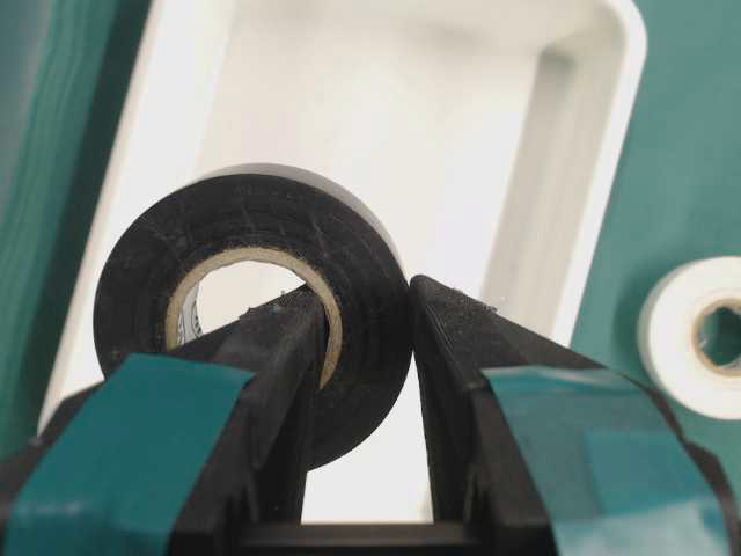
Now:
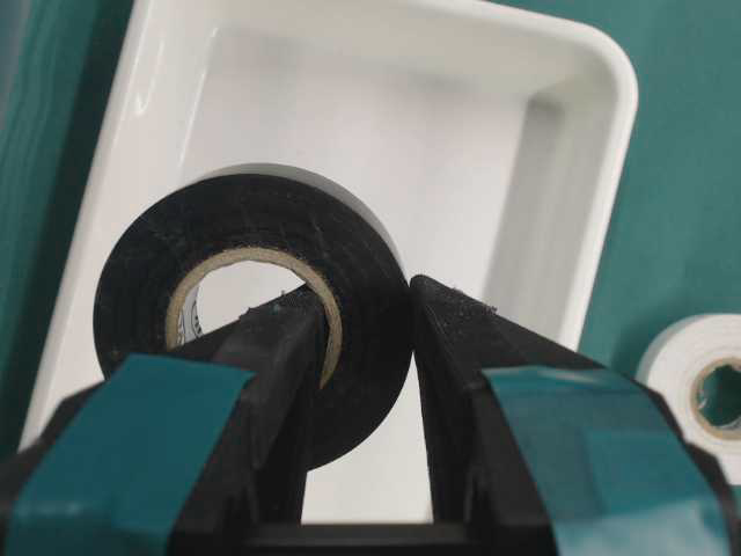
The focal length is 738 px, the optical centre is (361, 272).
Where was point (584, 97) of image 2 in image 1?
[593, 49]
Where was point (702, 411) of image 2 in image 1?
[703, 349]
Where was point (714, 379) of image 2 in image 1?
[715, 321]
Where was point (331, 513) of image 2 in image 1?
hidden
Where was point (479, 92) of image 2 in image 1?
[492, 45]
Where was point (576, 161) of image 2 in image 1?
[584, 111]
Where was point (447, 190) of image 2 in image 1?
[460, 139]
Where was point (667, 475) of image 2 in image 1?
on the gripper
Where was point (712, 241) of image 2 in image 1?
[713, 190]
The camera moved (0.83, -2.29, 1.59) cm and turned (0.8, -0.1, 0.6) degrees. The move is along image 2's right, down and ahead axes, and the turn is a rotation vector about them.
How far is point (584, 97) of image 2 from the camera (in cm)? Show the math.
In image 1: (593, 49)
Lens distortion: small
Corrected for the turn = (593, 49) rotated by (-0.8, 0.1, -0.6) degrees = (591, 58)
Disparity in y = 58 - 97 = -39 px
Pixels from centre = 58 - 272 = -214 px
Depth = (focal length · move down - pixels from centre · move ahead) / disparity = (738 · (-2.29) - (-214) · 1.59) / (-39) = (-1690.02 - (-340.26)) / (-39) = -1349.76 / (-39) = 34.6 cm
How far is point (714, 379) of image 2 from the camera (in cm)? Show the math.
In image 1: (715, 321)
Lens distortion: small
Corrected for the turn = (715, 321) rotated by (-0.8, 0.1, -0.6) degrees = (717, 328)
Disparity in y = 328 - 379 = -51 px
Pixels from centre = 328 - 272 = 56 px
Depth = (focal length · move down - pixels from centre · move ahead) / disparity = (738 · (-2.29) - 56 · 1.59) / (-51) = (-1690.02 - 89.04) / (-51) = -1779.06 / (-51) = 34.9 cm
